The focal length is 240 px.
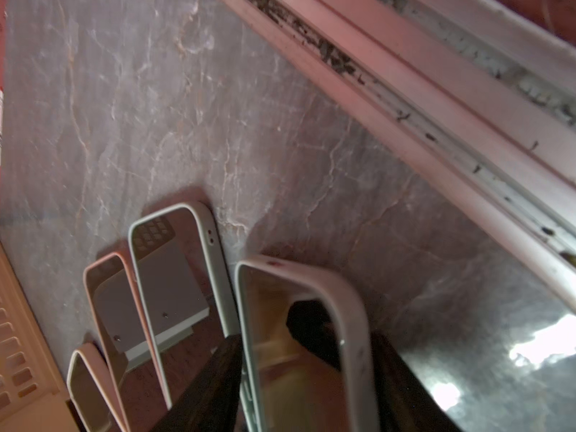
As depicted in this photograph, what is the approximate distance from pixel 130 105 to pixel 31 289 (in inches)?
13.26

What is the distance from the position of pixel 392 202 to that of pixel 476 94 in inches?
1.60

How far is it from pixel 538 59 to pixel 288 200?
3.66 inches

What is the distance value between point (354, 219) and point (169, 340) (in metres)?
0.144

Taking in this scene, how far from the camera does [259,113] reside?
0.372 feet

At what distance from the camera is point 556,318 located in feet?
0.228

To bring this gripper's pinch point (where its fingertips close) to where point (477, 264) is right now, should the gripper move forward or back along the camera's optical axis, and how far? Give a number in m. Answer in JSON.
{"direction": "back", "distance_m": 0.018}

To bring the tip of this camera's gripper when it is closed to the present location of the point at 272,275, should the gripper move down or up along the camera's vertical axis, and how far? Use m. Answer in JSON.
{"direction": "up", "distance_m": 0.024}

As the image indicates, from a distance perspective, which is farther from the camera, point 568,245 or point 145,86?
point 145,86

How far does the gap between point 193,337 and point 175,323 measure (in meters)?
0.017

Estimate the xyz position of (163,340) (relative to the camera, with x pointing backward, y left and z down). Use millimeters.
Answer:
(-167, 82, 77)

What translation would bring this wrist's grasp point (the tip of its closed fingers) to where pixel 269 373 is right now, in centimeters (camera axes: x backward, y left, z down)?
(-2.1, 1.5, 2.1)

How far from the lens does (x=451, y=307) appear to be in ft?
0.272

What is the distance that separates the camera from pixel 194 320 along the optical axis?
0.147 meters

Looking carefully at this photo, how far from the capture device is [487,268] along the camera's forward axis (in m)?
0.077

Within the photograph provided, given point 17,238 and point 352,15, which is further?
point 17,238

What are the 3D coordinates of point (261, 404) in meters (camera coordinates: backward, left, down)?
(-0.122, 0.013, 0.087)

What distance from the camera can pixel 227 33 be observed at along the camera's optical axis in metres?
0.116

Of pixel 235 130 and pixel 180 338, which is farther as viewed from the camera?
pixel 180 338

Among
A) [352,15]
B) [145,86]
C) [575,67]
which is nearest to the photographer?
[575,67]

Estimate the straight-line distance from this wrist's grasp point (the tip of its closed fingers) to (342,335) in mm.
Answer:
26

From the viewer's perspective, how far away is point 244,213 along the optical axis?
0.127 metres

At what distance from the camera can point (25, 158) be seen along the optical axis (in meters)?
0.282

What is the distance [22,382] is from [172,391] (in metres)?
0.277

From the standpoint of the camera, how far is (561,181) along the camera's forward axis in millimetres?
66

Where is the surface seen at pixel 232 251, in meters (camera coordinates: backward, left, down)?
(-0.136, 0.030, 0.018)

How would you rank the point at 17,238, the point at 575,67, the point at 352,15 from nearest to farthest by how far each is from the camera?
1. the point at 575,67
2. the point at 352,15
3. the point at 17,238
